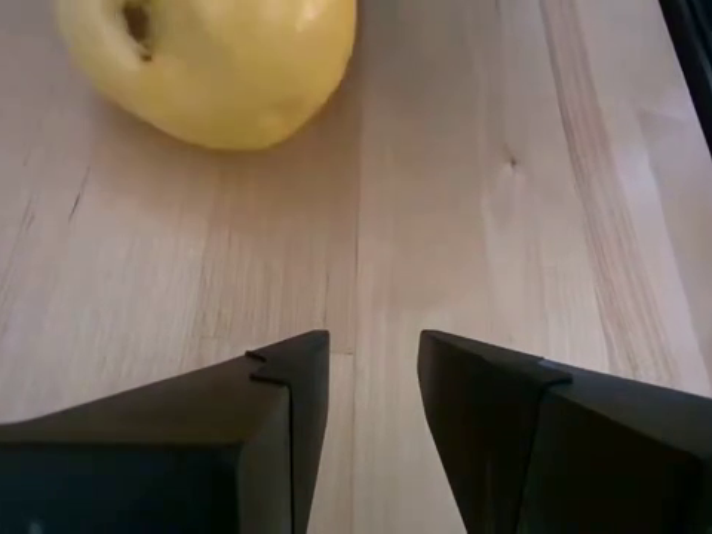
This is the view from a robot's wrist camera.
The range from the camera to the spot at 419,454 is 0.149 m.
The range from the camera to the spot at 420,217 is 0.180 m.
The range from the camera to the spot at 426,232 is 0.178 m.
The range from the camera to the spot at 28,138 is 0.155 m.
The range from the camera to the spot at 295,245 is 0.163 m.
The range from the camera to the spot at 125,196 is 0.156 m.
